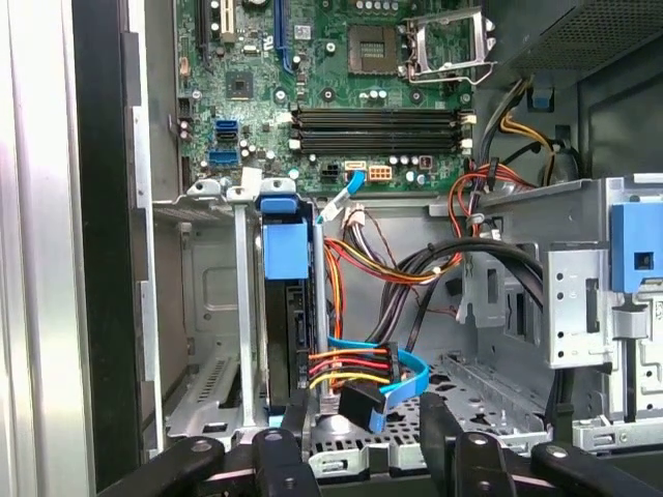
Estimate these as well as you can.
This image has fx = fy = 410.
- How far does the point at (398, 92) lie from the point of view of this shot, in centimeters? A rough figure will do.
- It's about 35cm away.
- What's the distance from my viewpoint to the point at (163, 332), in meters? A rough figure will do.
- Roughly 0.28m from the viewpoint.
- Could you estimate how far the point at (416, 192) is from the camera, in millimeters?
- The depth is 358mm.
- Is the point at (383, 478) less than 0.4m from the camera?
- Yep.
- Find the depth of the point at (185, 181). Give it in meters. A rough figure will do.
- It's 0.33m away.
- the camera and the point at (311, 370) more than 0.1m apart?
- Yep.
